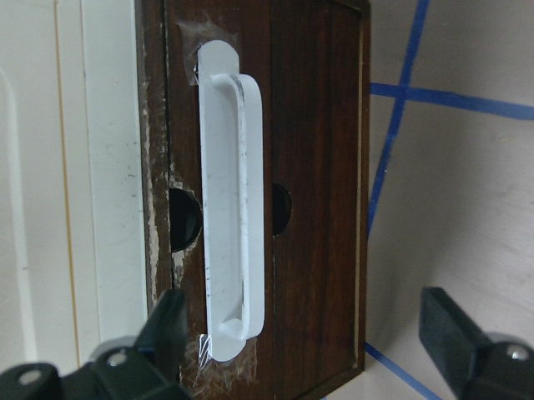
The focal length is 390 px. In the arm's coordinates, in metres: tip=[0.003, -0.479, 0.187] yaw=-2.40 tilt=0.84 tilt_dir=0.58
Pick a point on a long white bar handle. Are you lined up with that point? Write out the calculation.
Long white bar handle: at (229, 216)
Spot straight below the gripper: (492, 232)
Offset right in the picture: about -0.096 m
Offset up in the picture: about 0.020 m
Picture right, in the arm's axes = (cos(yaw), sin(yaw)) = (cos(-2.40), sin(-2.40)) = (-0.737, -0.675)
Picture up, in the arm's axes = (-sin(yaw), cos(yaw)) = (0.675, -0.737)
Move = offset right * picture right + offset up * picture up = -0.096 * (-0.737, -0.675) + 0.020 * (0.675, -0.737) = (0.084, 0.050) m
Target = tip + move = (0.003, -0.479) + (0.084, 0.050) = (0.087, -0.429) m
Length of the move = sqrt(0.084^2 + 0.050^2) = 0.098 m
Lined up (within 0.02 m)? 0.098 >= 0.02, so no
